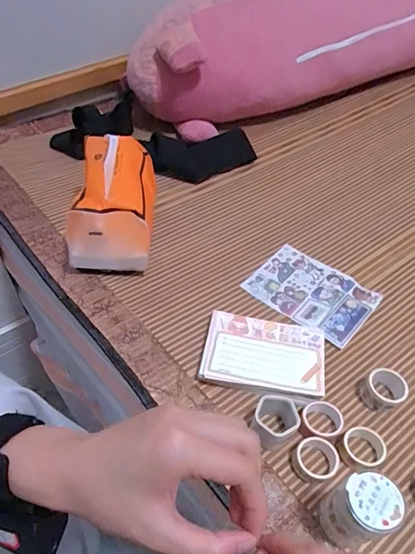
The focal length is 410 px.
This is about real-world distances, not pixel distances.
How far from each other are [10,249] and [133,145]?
0.748ft

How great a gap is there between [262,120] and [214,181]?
19.5 centimetres

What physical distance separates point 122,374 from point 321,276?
10.62 inches

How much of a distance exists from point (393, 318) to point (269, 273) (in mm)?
152

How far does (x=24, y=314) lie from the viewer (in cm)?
67.8

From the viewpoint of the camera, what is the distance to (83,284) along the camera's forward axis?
18.70 inches

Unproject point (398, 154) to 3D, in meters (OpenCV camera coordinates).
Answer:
(0.311, -0.190, 0.723)

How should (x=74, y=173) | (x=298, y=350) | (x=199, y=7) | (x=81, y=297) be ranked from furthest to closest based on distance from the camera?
(x=199, y=7)
(x=74, y=173)
(x=81, y=297)
(x=298, y=350)

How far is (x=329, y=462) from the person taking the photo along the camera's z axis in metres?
0.34

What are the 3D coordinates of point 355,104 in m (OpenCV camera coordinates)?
(0.265, -0.299, 0.812)

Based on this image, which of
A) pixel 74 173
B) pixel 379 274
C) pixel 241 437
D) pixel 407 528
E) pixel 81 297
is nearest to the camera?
pixel 241 437

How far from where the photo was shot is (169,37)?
64.2 cm

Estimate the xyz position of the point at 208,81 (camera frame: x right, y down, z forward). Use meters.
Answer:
(0.000, -0.284, 0.669)

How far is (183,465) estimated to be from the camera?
20.7 cm

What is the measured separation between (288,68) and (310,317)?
44.1 centimetres

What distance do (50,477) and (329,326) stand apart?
0.33 metres

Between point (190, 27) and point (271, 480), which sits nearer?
point (271, 480)

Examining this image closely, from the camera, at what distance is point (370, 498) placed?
0.876 feet

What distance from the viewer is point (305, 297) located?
1.609 ft

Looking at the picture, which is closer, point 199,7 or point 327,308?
point 327,308

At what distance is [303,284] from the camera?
50.5 centimetres

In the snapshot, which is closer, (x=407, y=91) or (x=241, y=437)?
(x=241, y=437)

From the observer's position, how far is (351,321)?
0.46m
